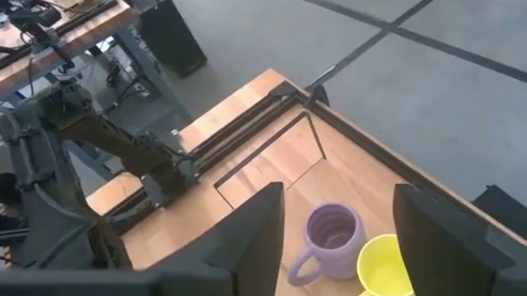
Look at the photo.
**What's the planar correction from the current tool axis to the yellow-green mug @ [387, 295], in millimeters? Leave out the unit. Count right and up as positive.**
[97, -311]

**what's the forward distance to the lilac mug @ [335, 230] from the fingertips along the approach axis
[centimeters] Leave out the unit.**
36.0

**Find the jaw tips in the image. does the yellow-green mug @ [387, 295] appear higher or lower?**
lower

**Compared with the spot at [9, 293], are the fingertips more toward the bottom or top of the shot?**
top

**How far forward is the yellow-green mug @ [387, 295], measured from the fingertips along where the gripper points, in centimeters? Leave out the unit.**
28.2

